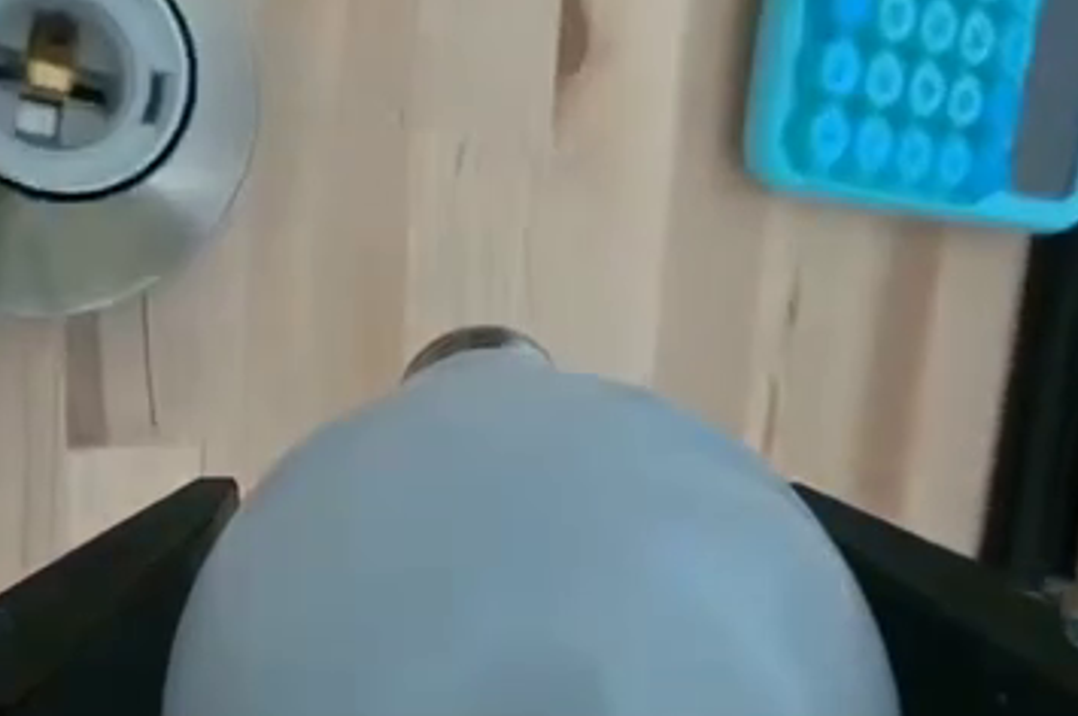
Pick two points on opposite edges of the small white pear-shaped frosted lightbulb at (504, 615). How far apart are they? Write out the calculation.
Physical size ~ 5.4 cm
Edge pixels: (186, 615), (869, 615)
Apparent size = 869 - 186 = 683 px
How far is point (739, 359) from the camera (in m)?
0.32
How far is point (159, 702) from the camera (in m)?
0.08
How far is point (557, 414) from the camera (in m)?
0.08
